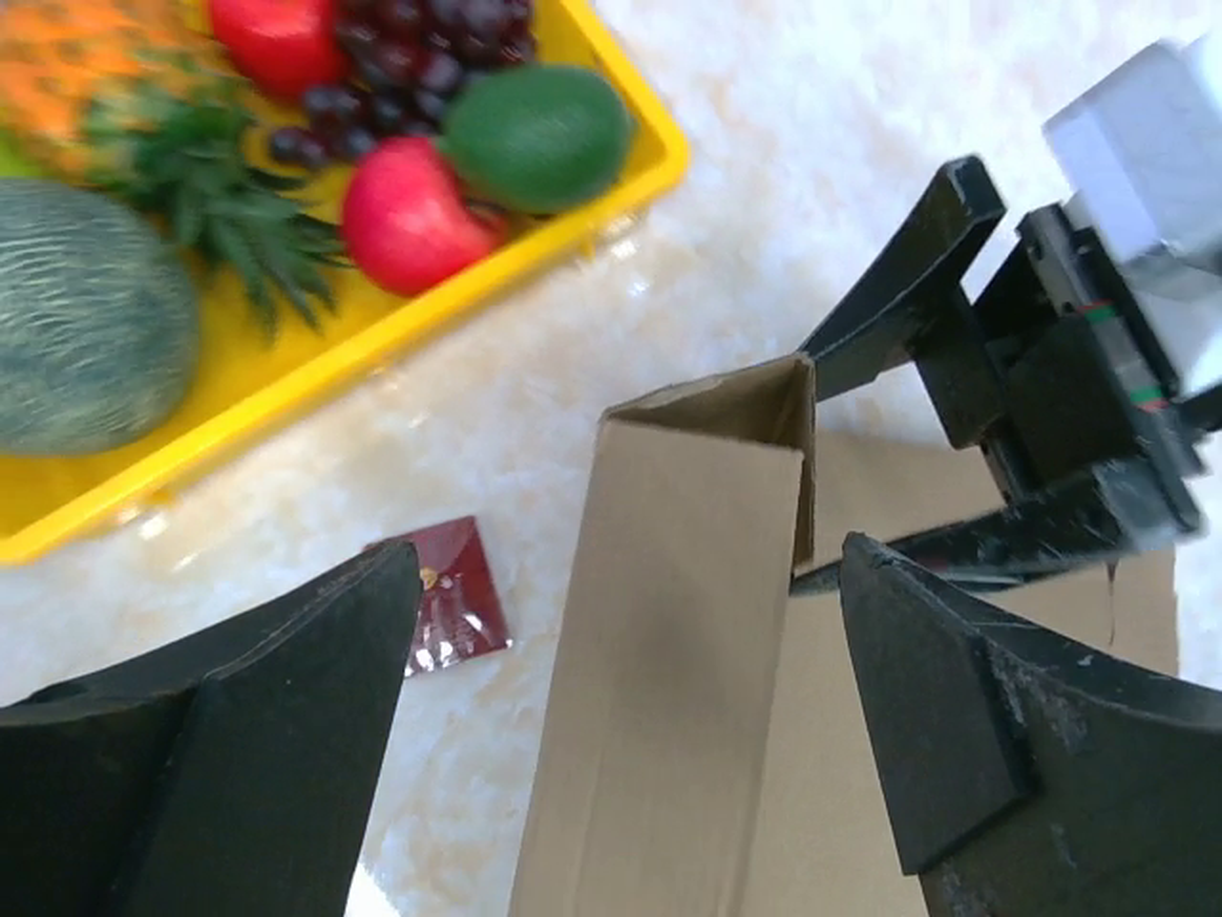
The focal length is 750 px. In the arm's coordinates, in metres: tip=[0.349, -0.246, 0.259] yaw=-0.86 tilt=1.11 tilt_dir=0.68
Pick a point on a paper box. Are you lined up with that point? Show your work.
Paper box: at (707, 782)
Spot straight below the gripper: (614, 579)
Error right in the image ~ 0.025 m
Error up in the image ~ -0.054 m
Image right, in the arm's axes = (cos(yaw), sin(yaw)) = (cos(-0.86), sin(-0.86)) = (0.652, -0.758)
Image up, in the arm's axes = (-sin(yaw), cos(yaw)) = (0.758, 0.652)
Move = error right * image right + error up * image up = 0.025 * (0.652, -0.758) + (-0.054) * (0.758, 0.652) = (-0.025, -0.054) m
New position = tip + move = (0.349, -0.246) + (-0.025, -0.054) = (0.324, -0.300) m
Distance to move = sqrt((-0.025)**2 + (-0.054)**2) = 0.060 m
Lined up (within 0.02 m)? 0.060 >= 0.02, so no
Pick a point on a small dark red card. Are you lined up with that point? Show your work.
Small dark red card: at (461, 625)
Spot straight below the gripper: (614, 579)
Error right in the image ~ -0.070 m
Error up in the image ~ -0.010 m
Image right, in the arm's axes = (cos(yaw), sin(yaw)) = (cos(-0.86), sin(-0.86)) = (0.652, -0.758)
Image up, in the arm's axes = (-sin(yaw), cos(yaw)) = (0.758, 0.652)
Move = error right * image right + error up * image up = -0.070 * (0.652, -0.758) + (-0.010) * (0.758, 0.652) = (-0.053, 0.047) m
New position = tip + move = (0.349, -0.246) + (-0.053, 0.047) = (0.296, -0.199) m
Distance to move = sqrt((-0.053)**2 + 0.047**2) = 0.071 m
Lined up (within 0.02 m)? 0.071 >= 0.02, so no
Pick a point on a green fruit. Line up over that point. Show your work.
Green fruit: at (537, 134)
Spot straight below the gripper: (614, 579)
Error right in the image ~ -0.030 m
Error up in the image ~ 0.191 m
Image right, in the arm's axes = (cos(yaw), sin(yaw)) = (cos(-0.86), sin(-0.86)) = (0.652, -0.758)
Image up, in the arm's axes = (-sin(yaw), cos(yaw)) = (0.758, 0.652)
Move = error right * image right + error up * image up = -0.030 * (0.652, -0.758) + 0.191 * (0.758, 0.652) = (0.125, 0.147) m
New position = tip + move = (0.349, -0.246) + (0.125, 0.147) = (0.474, -0.099) m
Distance to move = sqrt(0.125**2 + 0.147**2) = 0.193 m
Lined up before moving (within 0.02 m)? 0.193 >= 0.02, so no
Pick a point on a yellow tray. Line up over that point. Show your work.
Yellow tray: at (44, 511)
Spot straight below the gripper: (614, 579)
Error right in the image ~ -0.261 m
Error up in the image ~ 0.041 m
Image right, in the arm's axes = (cos(yaw), sin(yaw)) = (cos(-0.86), sin(-0.86)) = (0.652, -0.758)
Image up, in the arm's axes = (-sin(yaw), cos(yaw)) = (0.758, 0.652)
Move = error right * image right + error up * image up = -0.261 * (0.652, -0.758) + 0.041 * (0.758, 0.652) = (-0.139, 0.225) m
New position = tip + move = (0.349, -0.246) + (-0.139, 0.225) = (0.210, -0.021) m
Distance to move = sqrt((-0.139)**2 + 0.225**2) = 0.264 m
Lined up before moving (within 0.02 m)? 0.264 >= 0.02, so no
